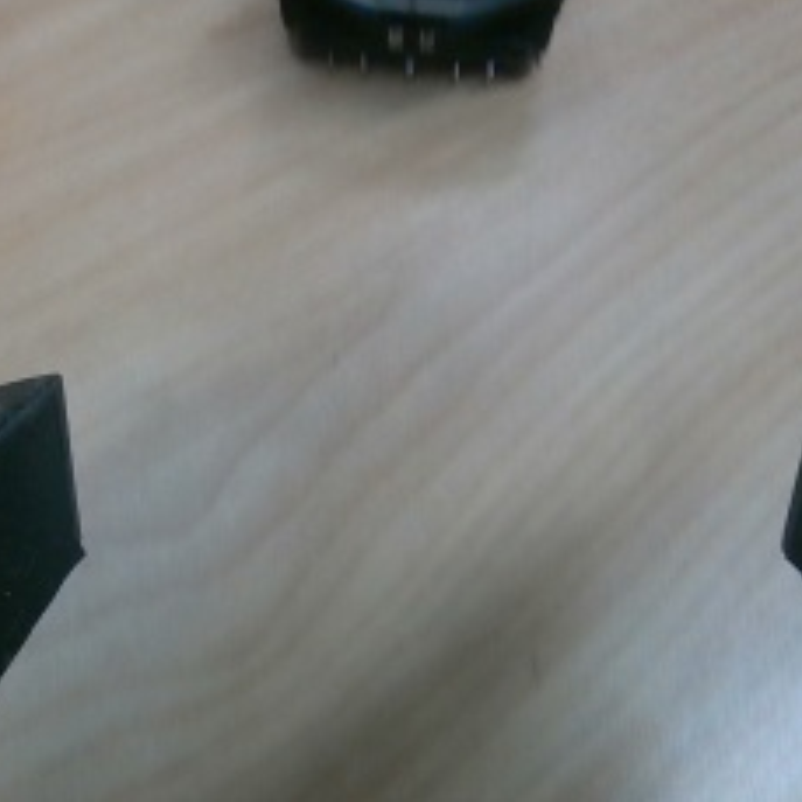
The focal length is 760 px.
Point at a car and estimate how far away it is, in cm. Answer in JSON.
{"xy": [460, 15], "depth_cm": 16.5}
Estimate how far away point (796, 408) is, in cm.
15.0
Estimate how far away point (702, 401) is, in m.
0.151
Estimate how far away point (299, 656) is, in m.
0.132
